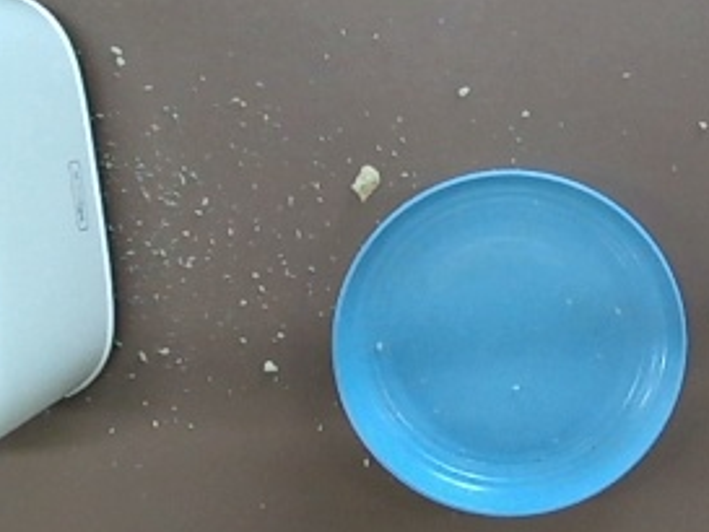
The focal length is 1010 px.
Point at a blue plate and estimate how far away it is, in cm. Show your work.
Pixel: (507, 338)
Edge pixels: (333, 343), (684, 343)
Span in the image = 684 - 333 = 351 px
Actual span: about 19.7 cm
Depth = focal length * actual span / span in the image = 1010 * 19.7 / 351 = 56.7 cm
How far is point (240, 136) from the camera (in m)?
0.570
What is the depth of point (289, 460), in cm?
59.4
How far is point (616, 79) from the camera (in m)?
0.567
